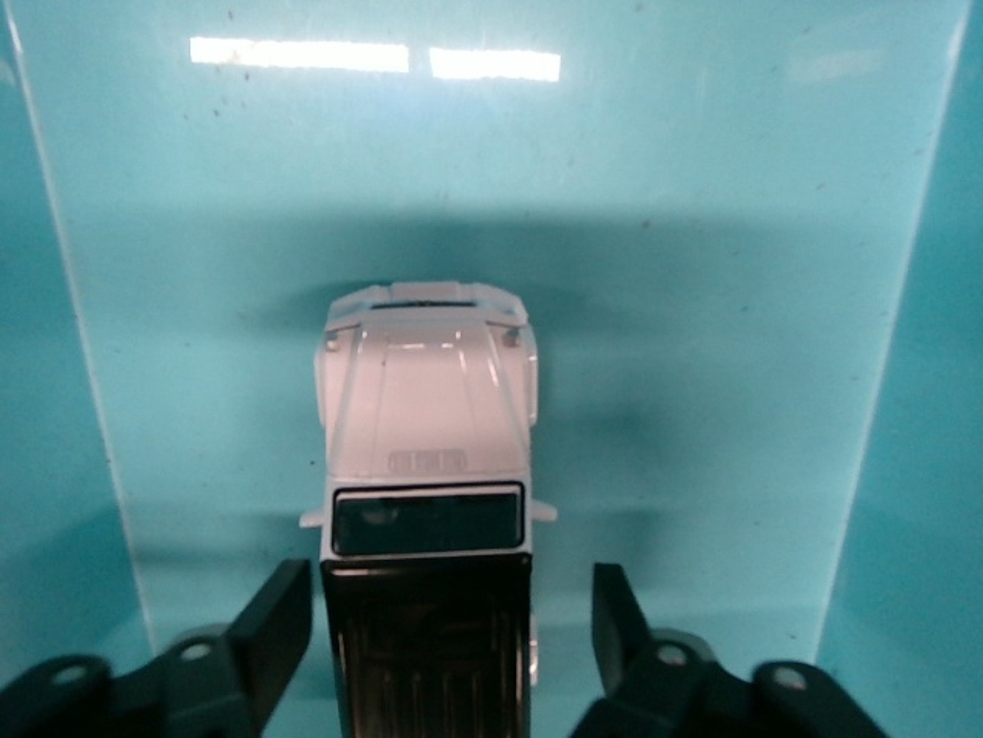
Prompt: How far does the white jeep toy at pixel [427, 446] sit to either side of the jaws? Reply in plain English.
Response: 0.004 metres to the left to line up with the white jeep toy at pixel [427, 446].

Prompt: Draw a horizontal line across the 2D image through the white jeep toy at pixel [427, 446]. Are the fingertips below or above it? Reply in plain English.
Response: In the 2D image, the fingertips are below the white jeep toy at pixel [427, 446].

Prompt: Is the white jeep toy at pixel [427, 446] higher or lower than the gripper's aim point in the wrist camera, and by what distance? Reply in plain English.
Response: Shift 0.049 metres up to line up.

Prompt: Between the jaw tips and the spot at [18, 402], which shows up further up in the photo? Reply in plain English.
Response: In the photo, the spot at [18, 402] appears further up.

